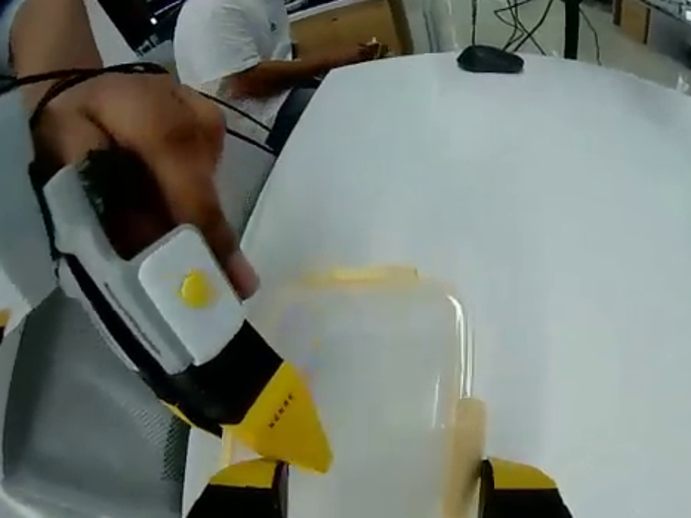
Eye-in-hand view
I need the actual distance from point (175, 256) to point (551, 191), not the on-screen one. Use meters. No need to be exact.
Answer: 0.28 meters
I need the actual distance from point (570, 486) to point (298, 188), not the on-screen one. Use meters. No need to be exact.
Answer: 0.35 meters
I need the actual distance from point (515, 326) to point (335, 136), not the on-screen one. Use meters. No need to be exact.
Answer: 0.30 meters
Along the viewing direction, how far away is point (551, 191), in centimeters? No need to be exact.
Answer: 23 centimeters
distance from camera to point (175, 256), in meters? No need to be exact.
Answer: 0.07 meters
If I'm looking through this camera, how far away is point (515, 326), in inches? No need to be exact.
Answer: 7 inches
